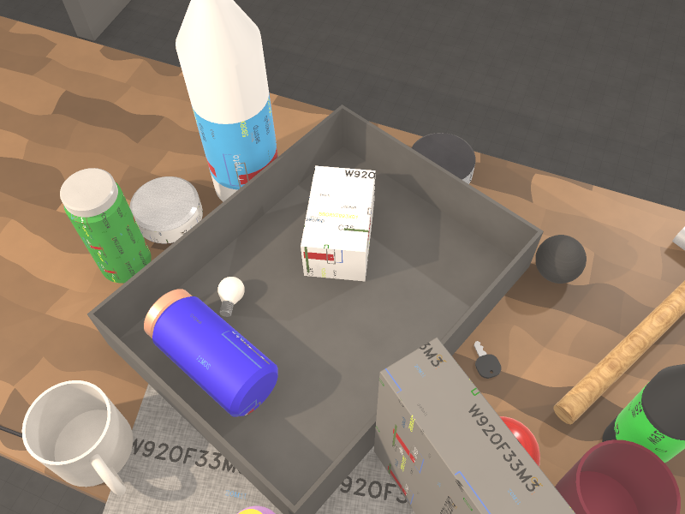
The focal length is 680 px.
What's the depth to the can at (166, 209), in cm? 83.1 centimeters
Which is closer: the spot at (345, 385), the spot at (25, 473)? The spot at (345, 385)
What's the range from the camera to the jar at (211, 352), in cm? 68.7 centimeters
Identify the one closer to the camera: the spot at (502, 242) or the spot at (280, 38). The spot at (502, 242)
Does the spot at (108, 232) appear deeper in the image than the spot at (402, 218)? No
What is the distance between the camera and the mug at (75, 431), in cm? 71.3 centimeters
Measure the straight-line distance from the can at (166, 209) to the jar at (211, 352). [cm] 22.7 centimeters
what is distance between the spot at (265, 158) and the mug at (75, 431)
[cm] 36.8 centimeters
